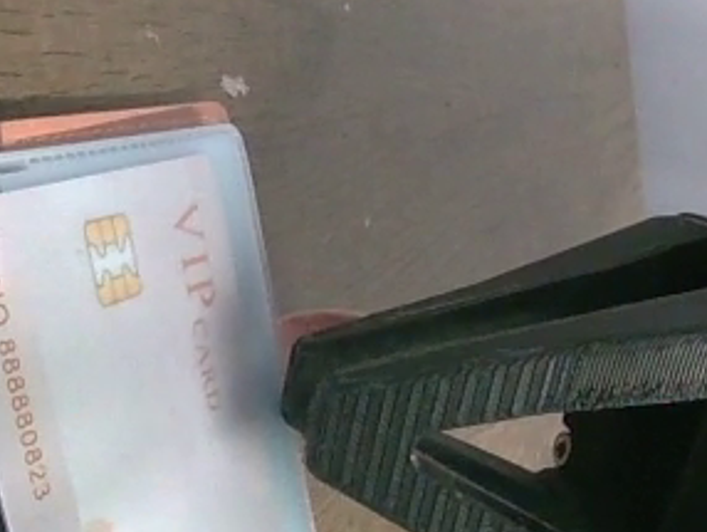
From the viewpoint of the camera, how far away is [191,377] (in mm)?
139

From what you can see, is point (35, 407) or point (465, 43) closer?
point (35, 407)

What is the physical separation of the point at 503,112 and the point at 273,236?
179 millimetres

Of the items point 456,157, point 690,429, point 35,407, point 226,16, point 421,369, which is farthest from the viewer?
point 456,157

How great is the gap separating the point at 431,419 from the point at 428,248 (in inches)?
5.38

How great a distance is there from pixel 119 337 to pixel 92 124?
33mm

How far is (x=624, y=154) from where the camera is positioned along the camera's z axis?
0.569 meters

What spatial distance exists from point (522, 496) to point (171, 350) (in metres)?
0.059

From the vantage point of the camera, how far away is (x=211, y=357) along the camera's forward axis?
0.144 m

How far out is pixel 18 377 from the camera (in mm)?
109

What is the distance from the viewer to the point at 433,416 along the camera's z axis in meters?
0.136

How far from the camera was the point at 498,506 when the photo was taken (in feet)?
0.465

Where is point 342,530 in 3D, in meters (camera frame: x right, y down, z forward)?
(-0.002, 0.057, 0.206)

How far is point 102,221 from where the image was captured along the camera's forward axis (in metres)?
0.125

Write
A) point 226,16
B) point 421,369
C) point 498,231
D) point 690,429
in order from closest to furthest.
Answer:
point 421,369 < point 690,429 < point 226,16 < point 498,231

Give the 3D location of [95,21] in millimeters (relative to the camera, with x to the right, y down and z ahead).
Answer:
(-39, -36, 146)

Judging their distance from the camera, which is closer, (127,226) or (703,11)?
(127,226)

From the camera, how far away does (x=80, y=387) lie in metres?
0.119

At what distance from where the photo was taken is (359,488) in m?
0.140

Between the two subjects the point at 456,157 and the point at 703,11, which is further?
the point at 703,11

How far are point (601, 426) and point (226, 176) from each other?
0.078 meters

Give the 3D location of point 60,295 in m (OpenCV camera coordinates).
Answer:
(-0.036, 0.004, 0.117)
